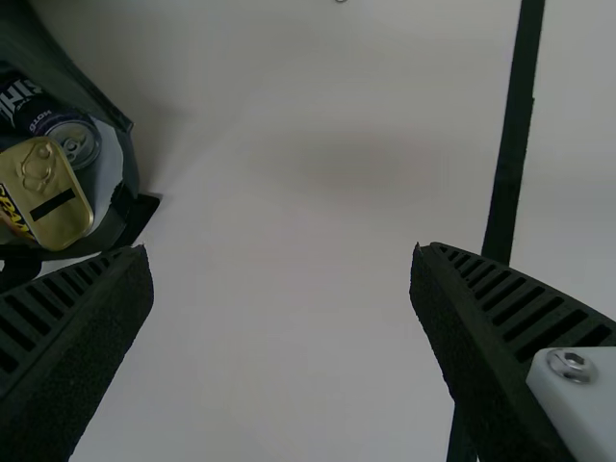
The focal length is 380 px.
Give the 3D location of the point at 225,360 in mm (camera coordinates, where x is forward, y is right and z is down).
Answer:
(301, -66, 104)

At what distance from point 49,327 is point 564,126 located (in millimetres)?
336

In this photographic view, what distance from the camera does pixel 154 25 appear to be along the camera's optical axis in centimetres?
41.8

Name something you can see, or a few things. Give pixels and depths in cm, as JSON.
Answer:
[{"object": "tin", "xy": [60, 197], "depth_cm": 33.8}]

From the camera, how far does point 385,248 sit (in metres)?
0.29

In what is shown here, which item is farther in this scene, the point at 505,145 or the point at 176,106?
the point at 176,106

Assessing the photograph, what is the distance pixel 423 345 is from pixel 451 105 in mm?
192

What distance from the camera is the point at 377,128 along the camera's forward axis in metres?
0.32

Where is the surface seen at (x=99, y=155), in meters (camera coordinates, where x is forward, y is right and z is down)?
(0.378, -0.211, -0.076)

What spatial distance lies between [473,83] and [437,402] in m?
0.25

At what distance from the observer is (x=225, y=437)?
0.28 m

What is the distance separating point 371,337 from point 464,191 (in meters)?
0.13

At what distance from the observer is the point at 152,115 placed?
0.39m

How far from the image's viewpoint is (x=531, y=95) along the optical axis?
11.62 inches

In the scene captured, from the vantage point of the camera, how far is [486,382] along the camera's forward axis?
0.227ft

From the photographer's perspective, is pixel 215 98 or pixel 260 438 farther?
pixel 215 98

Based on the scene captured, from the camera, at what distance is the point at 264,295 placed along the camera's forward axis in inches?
12.09

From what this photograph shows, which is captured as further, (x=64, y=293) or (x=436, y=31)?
(x=436, y=31)
